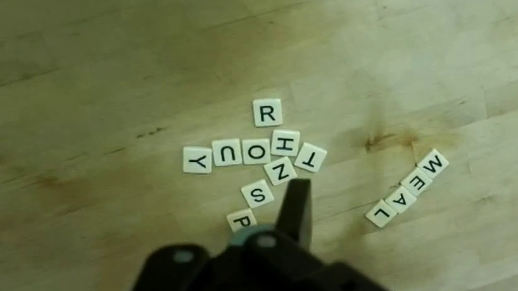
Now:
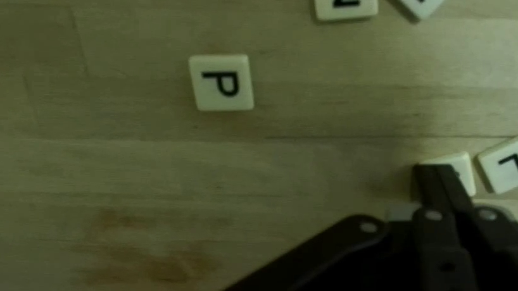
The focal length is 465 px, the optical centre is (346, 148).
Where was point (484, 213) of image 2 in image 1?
on the gripper
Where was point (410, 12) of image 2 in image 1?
[310, 171]
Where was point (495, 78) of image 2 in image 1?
[357, 181]
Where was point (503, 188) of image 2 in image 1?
[382, 224]
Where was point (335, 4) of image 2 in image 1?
[279, 178]
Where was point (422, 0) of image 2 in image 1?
[313, 166]
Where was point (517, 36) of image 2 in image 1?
[359, 163]
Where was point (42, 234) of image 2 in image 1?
out of view
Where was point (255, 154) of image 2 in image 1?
hidden
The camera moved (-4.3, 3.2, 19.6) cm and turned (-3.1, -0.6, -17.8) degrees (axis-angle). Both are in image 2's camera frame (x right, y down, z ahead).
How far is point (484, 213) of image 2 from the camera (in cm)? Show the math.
Match in image 1: it moves with the camera, so can't triangulate
Depth by eye ≈ 12.7 cm
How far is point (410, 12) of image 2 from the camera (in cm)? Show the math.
Match in image 1: (310, 171)
Lens distortion: small
With the camera's turn undone = (310, 171) rotated by (3.1, 0.6, 17.8) degrees = (313, 135)
Disparity in y = 135 − 12 = 123 px
Pixels from centre = 135 − 148 = -13 px
Depth = (focal length × move down − pixels from centre × move ahead) / disparity = (465 × 3.2 − (-13) × 19.6) / 123 = (1488 − (-254.8)) / 123 = 1742.8 / 123 = 14.2 cm
